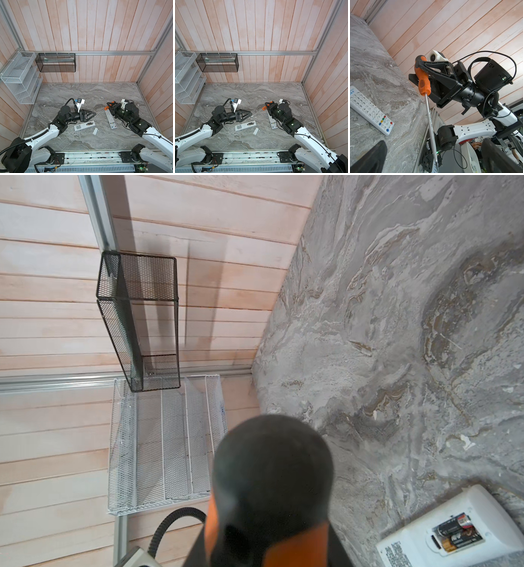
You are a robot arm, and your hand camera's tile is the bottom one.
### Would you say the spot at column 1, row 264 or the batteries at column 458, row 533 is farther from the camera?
the spot at column 1, row 264

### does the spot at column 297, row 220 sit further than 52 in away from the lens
no

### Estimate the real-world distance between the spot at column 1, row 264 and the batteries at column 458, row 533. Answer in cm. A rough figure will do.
approx. 83 cm

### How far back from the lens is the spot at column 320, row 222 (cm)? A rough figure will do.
approx. 46 cm

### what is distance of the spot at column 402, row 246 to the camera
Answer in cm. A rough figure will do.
approx. 30 cm

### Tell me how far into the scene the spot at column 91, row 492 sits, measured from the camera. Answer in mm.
approx. 686 mm

